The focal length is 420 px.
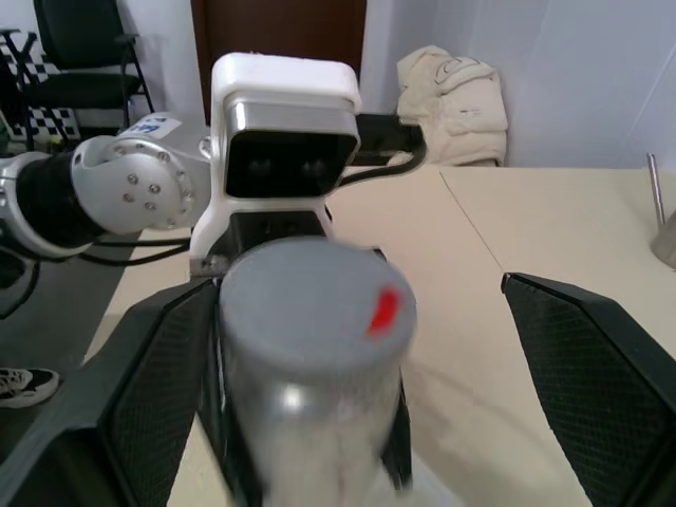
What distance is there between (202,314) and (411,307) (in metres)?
0.045

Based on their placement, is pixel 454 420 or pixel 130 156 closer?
pixel 130 156

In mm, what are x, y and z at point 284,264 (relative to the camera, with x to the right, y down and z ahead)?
(-11, 4, 101)

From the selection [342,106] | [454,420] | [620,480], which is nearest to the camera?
[620,480]

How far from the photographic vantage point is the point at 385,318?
88mm

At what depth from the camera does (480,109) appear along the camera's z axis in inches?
42.64

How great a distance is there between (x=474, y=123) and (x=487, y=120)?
41 mm

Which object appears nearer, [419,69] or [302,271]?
[302,271]

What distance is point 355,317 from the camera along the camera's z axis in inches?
3.41

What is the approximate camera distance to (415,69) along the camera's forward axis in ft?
4.240

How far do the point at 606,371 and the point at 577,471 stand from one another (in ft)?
0.073

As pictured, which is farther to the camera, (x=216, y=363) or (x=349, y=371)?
(x=216, y=363)

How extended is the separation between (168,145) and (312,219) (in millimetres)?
97

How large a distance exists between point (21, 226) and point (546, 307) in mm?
259

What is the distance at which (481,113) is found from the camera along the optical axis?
108.4cm

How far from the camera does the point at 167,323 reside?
72mm

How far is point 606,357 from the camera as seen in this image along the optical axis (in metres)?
0.066

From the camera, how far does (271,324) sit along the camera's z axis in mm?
85

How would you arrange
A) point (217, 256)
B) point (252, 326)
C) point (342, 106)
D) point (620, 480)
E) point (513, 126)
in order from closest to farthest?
point (620, 480)
point (252, 326)
point (342, 106)
point (217, 256)
point (513, 126)

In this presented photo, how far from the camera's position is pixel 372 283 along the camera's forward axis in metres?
0.096

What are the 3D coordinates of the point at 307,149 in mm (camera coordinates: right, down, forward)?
(-7, -31, 128)

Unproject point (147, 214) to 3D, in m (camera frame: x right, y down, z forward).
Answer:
(-0.099, -0.019, 0.222)
